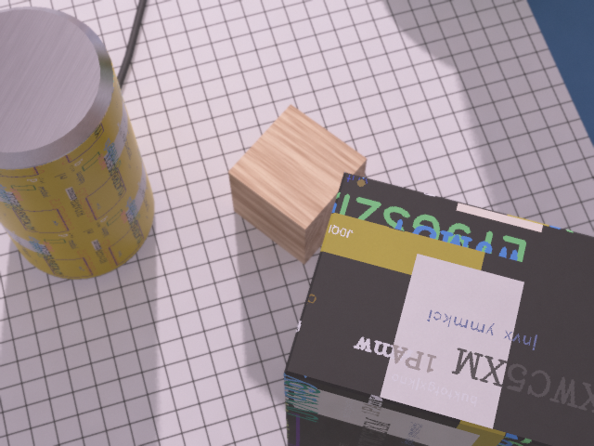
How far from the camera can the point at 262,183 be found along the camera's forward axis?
0.436m

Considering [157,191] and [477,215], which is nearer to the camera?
[477,215]

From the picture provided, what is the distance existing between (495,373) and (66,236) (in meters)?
0.197

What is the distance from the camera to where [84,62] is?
0.366 m

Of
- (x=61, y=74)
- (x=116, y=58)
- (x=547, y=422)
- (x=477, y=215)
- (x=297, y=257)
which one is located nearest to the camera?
(x=547, y=422)

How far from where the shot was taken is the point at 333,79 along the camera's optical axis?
1.651 ft

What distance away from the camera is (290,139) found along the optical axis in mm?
443

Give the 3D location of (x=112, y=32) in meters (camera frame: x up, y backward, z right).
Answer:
(0.094, -0.514, -0.092)

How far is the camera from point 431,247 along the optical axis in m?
0.302

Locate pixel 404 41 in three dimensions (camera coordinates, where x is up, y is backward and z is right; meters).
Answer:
(0.090, -0.512, 0.053)

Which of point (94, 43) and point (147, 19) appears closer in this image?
point (94, 43)

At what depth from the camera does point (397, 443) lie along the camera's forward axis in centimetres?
32.9

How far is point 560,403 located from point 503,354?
0.020m

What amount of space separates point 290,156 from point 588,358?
0.185 meters

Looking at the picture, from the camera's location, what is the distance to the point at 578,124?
0.494m

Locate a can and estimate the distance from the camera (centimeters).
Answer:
[67, 149], 35.6 centimeters

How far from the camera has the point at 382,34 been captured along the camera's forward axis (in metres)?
0.513

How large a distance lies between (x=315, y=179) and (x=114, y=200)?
0.278 ft
